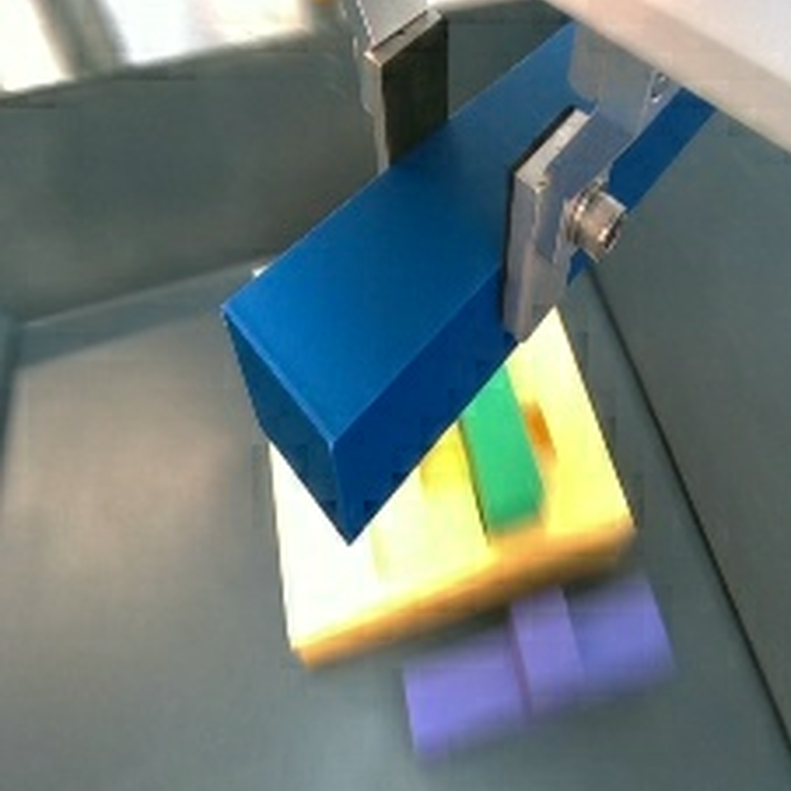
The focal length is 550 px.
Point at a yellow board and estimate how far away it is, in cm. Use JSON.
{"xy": [428, 558], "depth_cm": 35.4}
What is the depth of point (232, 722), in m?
0.361
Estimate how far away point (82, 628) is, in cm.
38.6
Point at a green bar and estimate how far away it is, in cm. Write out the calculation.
Location: (495, 439)
Edges: (471, 457), (525, 443)
Apparent size = √((525 - 471)² + (457 - 443)²) = 56 px
Real size ≈ 3.6 cm
Depth = focal length · real size / apparent size = 550 · 3.6 / 56 = 35.4 cm
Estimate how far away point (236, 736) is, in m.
0.357
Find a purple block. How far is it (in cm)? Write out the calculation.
Location: (547, 649)
Edges: (515, 659), (576, 643)
Apparent size = √((576 - 515)² + (659 - 643)²) = 63 px
Real size ≈ 3.3 cm
Depth = focal length · real size / apparent size = 550 · 3.3 / 63 = 28.8 cm
